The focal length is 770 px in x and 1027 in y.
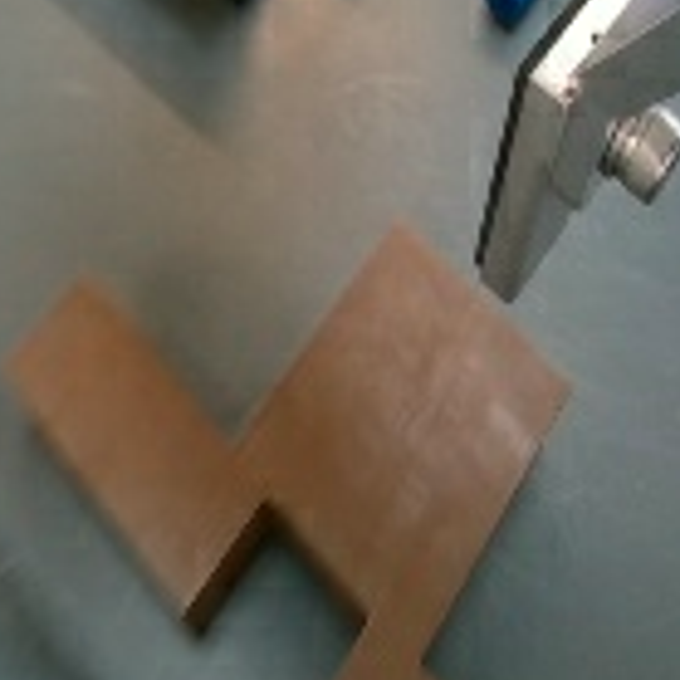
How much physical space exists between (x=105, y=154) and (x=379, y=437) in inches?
5.16

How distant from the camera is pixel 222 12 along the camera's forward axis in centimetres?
28.7

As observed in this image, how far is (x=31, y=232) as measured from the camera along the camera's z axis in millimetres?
253

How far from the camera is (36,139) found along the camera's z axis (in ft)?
0.870

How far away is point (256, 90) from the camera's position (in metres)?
0.276

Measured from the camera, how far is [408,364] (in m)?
0.211

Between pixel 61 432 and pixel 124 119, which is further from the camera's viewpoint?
pixel 124 119

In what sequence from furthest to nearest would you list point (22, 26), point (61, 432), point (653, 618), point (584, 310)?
point (22, 26) → point (584, 310) → point (653, 618) → point (61, 432)

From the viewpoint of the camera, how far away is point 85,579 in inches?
8.61

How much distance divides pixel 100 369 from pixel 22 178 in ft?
0.283

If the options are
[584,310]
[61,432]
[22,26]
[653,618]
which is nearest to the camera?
[61,432]

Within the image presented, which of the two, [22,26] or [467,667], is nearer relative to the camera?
[467,667]

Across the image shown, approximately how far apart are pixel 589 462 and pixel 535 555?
0.028 meters

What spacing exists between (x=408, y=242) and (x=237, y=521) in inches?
3.02

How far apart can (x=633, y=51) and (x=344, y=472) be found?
11.8 cm

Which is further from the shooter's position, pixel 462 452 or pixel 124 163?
pixel 124 163

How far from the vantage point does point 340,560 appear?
193 millimetres

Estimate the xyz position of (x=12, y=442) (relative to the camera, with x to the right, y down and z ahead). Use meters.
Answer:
(-0.100, 0.023, 0.230)

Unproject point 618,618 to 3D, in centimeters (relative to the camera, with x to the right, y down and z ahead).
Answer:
(7.7, 5.8, 22.3)

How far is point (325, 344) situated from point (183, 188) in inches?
3.21

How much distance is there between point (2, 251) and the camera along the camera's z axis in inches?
9.86

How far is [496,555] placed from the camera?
0.743 ft

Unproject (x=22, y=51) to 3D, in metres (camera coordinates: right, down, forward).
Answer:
(-0.121, -0.082, 0.277)
